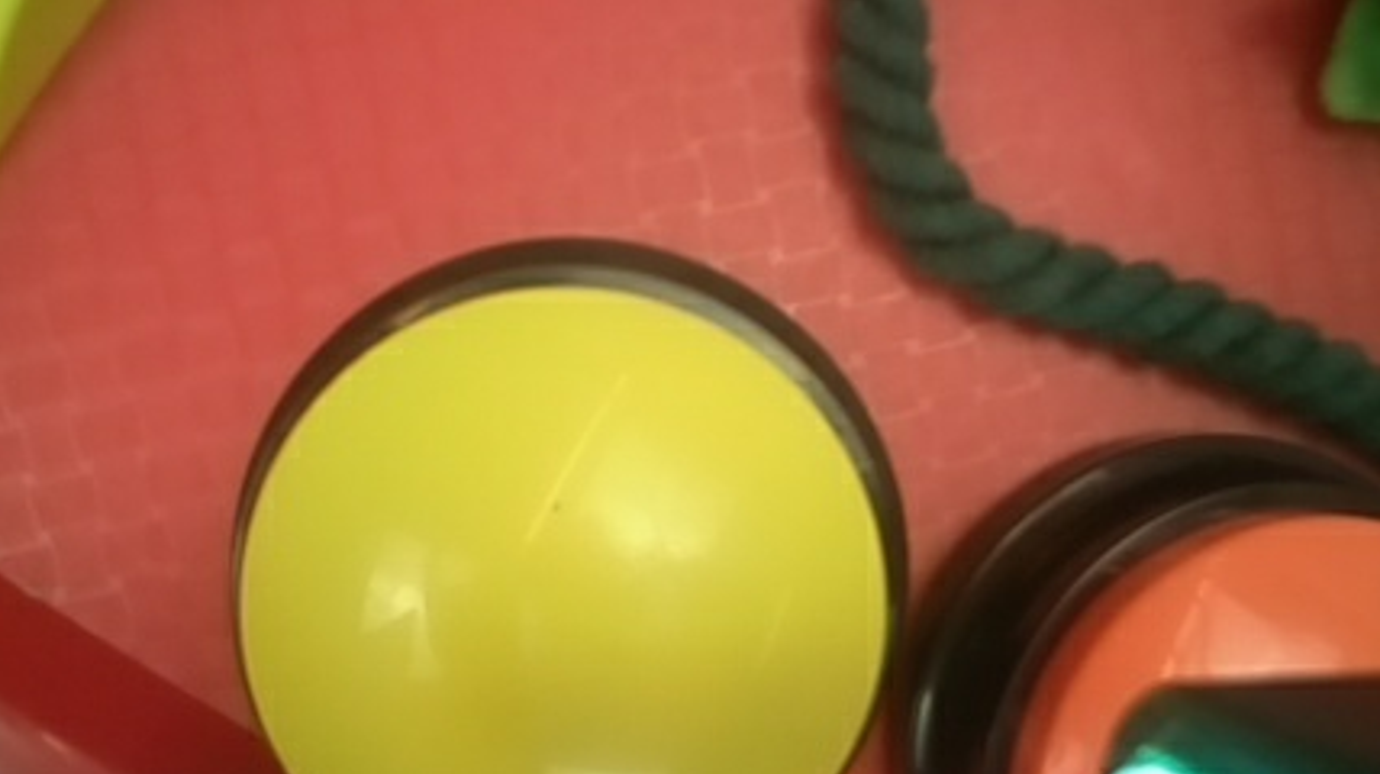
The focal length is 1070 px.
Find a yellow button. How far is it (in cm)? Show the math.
Position in the image: (565, 572)
Endpoints: (240, 604), (891, 604)
Span in pixels = 891 - 240 = 651 px
True span: about 7.0 cm
Distance from the camera = focal length * true span / span in pixels = 1070 * 7.0 / 651 = 11.5 cm
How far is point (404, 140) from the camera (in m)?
0.14
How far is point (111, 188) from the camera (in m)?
0.14
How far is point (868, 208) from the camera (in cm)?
14.7
